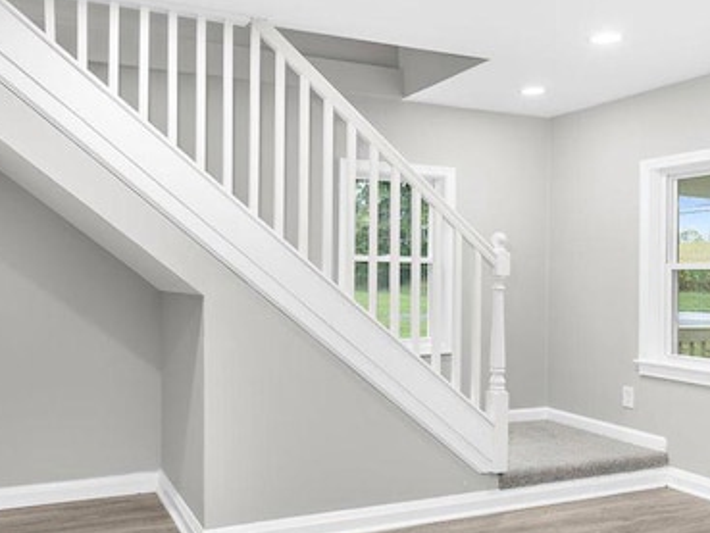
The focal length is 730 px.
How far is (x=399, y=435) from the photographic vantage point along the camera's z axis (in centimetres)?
357

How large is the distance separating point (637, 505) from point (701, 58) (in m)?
2.38

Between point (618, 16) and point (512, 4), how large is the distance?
0.50 meters

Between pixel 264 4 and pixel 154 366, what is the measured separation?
6.61 feet

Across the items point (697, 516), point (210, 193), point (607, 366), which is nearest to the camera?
point (210, 193)

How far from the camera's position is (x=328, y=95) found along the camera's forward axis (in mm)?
3482

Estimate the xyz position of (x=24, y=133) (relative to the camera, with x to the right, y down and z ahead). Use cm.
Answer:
(-130, -52, 287)

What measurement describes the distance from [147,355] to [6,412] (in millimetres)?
757

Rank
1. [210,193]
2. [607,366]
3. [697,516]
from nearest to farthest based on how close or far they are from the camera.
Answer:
1. [210,193]
2. [697,516]
3. [607,366]

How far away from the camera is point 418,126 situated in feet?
15.8

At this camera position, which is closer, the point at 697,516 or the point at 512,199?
the point at 697,516

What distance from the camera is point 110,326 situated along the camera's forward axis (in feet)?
12.9

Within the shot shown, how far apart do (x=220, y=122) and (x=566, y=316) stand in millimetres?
2704

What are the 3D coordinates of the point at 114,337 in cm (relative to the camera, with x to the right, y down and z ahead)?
(-131, 39, 394)

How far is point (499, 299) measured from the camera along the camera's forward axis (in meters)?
3.85

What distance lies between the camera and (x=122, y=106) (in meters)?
3.00

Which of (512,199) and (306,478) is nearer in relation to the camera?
(306,478)

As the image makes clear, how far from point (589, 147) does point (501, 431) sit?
2.17 meters

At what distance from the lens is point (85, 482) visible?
12.6 ft

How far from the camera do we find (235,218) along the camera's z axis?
10.5ft

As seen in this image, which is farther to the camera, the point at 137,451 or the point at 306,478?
the point at 137,451

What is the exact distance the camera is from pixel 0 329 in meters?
3.69

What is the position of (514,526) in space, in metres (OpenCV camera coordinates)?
(0.78, 1.28, 3.56)
